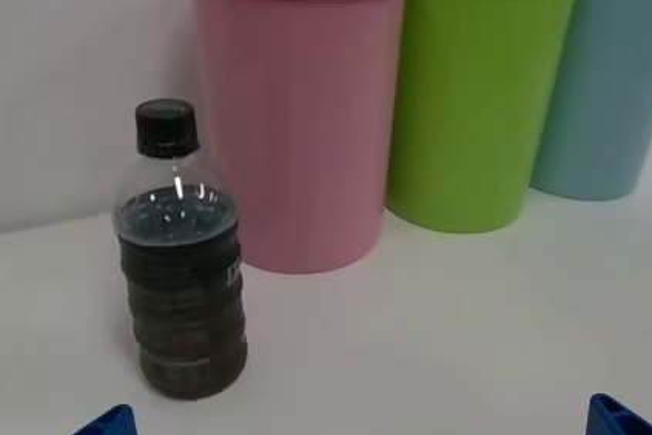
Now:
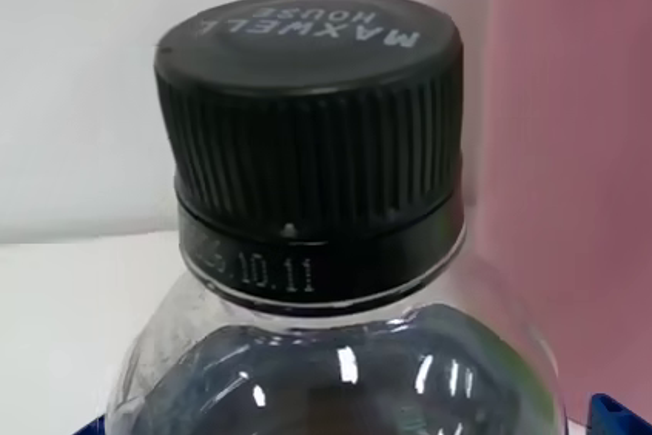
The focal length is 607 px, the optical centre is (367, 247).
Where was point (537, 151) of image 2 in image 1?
[234, 145]
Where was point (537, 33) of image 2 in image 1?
[225, 98]
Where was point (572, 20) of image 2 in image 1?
[236, 93]
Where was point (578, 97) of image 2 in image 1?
[244, 121]
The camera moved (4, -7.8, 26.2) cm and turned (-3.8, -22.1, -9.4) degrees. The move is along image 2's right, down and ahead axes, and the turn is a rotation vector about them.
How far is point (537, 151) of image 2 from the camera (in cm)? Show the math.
Match in image 1: (234, 145)
Lens distortion: small
With the camera's turn undone = (234, 145) rotated by (3.8, 22.1, 9.4) degrees = (492, 102)
Parallax in y = 102 - 151 = -49 px
Pixels from centre = 102 - 247 = -145 px
Depth = (focal length × move down - pixels from centre × move ahead) / parallax = (607 × (-7.8) - (-145) × 26.2) / (-49) = (-4734.6 - (-3799)) / (-49) = -935.6 / (-49) = 19.1 cm
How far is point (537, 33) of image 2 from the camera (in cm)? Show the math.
Match in image 1: (225, 98)
Lens distortion: small
With the camera's turn undone = (225, 98) rotated by (3.8, 22.1, 9.4) degrees = (491, 53)
Parallax in x = 491 - 537 = -46 px
Pixels from centre = 491 - 367 = 124 px
Depth = (focal length × move right - pixels from centre × move ahead) / parallax = (607 × 4 - 124 × 26.2) / (-46) = (2428 - 3248.8) / (-46) = -820.8 / (-46) = 17.8 cm
